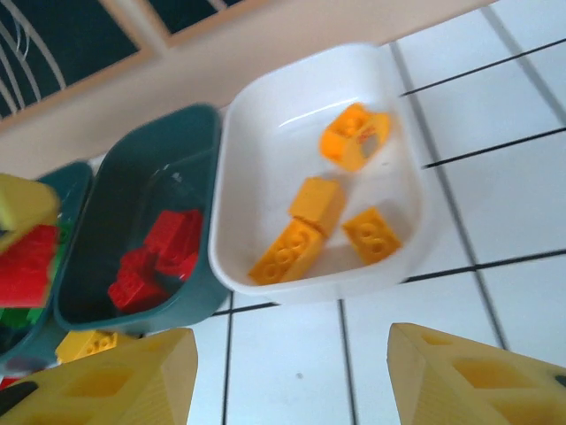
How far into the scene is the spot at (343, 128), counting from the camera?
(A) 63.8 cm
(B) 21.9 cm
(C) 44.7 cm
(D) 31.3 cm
D

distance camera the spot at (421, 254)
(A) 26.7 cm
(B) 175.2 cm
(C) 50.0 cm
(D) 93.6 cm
A

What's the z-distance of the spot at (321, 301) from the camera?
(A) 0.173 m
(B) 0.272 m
B

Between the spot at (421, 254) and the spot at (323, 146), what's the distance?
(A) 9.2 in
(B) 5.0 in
B

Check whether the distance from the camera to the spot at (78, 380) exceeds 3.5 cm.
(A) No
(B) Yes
B

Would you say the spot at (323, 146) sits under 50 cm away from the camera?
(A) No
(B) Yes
B

